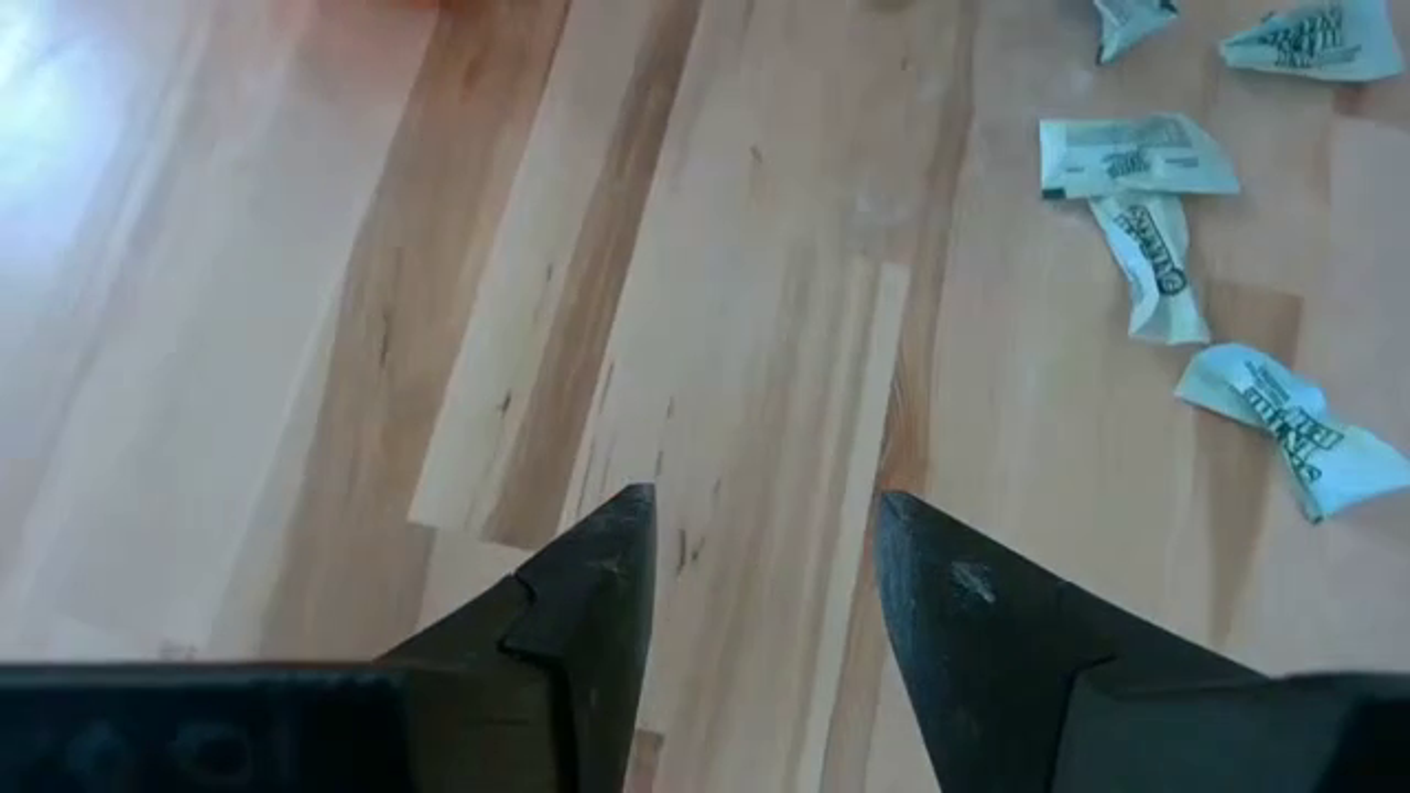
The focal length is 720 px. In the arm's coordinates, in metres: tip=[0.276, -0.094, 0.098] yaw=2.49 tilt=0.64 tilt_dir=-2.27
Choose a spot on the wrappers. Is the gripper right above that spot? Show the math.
Wrappers: at (1135, 159)
Spot straight below the gripper: (734, 570)
Offset right in the image ≈ 0.132 m
Offset up in the image ≈ 0.130 m
Image right, in the arm's axes = (cos(yaw), sin(yaw)) = (cos(2.49), sin(2.49)) = (-0.795, 0.606)
Image up, in the arm's axes = (-sin(yaw), cos(yaw)) = (-0.606, -0.795)
Move = offset right × image right + offset up × image up = 0.132 × (-0.795, 0.606) + 0.130 × (-0.606, -0.795) = (-0.184, -0.023) m
Target = tip + move = (0.276, -0.094) + (-0.184, -0.023) = (0.092, -0.117) m
Distance to move = √((-0.184)² + (-0.023)²) = 0.185 m
Lined up (within 0.02 m)? 0.185 ≥ 0.02, so no
